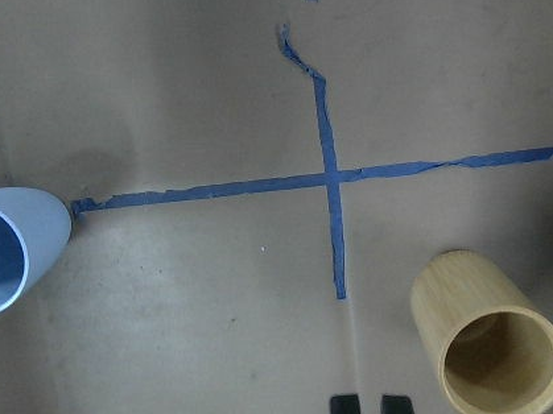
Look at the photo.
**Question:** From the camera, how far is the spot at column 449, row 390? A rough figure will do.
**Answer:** 380 mm

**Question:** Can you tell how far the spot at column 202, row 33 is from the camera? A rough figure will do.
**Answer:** 463 mm

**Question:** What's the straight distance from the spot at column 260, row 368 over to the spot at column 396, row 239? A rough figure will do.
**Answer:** 159 mm

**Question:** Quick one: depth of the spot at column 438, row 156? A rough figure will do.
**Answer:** 468 mm

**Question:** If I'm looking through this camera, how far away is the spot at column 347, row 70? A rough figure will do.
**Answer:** 460 mm

